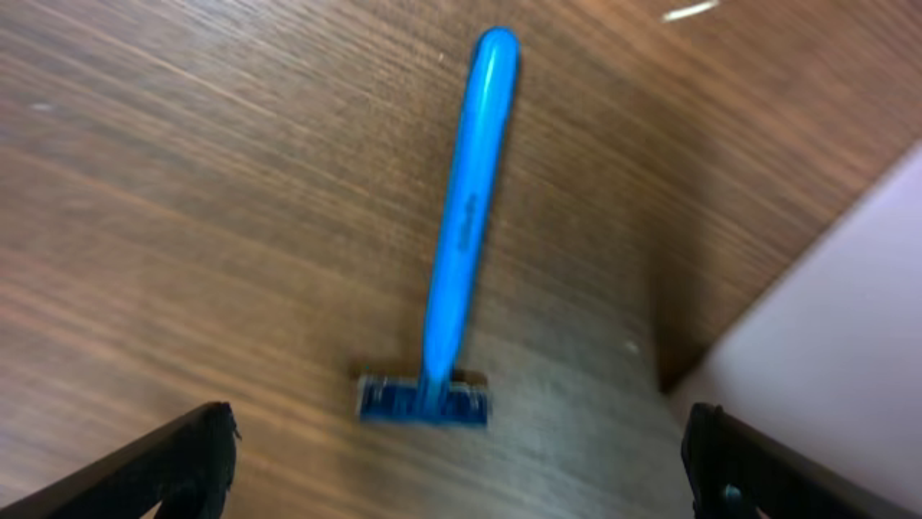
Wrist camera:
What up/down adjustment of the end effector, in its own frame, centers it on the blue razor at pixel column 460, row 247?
up 1 in
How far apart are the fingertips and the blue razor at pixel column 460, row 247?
2 in
